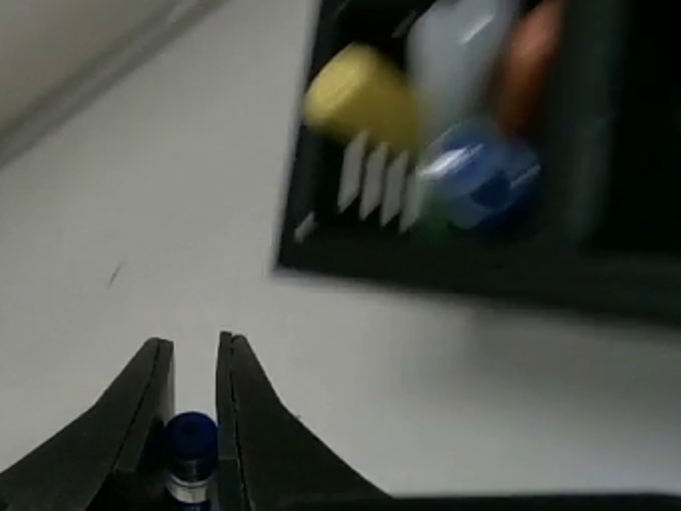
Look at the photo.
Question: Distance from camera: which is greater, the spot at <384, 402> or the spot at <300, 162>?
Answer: the spot at <384, 402>

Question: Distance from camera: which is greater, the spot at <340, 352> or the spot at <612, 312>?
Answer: the spot at <340, 352>

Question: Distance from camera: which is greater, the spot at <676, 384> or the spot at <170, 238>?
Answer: the spot at <170, 238>

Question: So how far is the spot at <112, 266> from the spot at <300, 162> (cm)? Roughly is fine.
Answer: 29 cm

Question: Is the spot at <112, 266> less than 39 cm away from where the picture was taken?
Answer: no

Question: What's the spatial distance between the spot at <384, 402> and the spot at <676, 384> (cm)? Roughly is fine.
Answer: 13 cm

